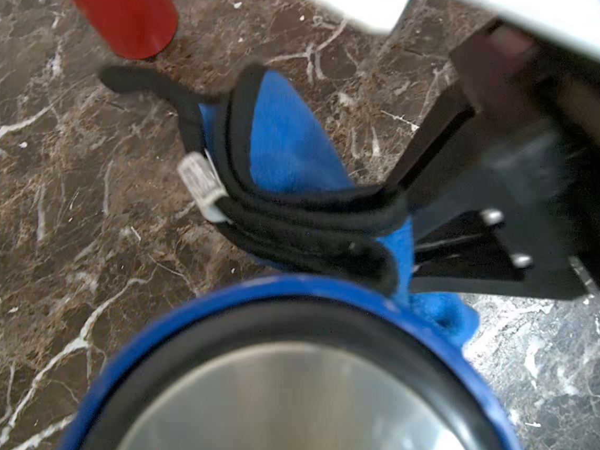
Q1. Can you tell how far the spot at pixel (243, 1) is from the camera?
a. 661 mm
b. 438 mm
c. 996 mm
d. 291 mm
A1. d

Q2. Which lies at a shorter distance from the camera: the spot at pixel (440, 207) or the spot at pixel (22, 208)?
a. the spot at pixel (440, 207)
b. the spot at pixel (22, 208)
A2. a

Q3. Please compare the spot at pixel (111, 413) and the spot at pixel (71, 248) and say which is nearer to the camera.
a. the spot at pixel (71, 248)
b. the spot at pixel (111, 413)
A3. b

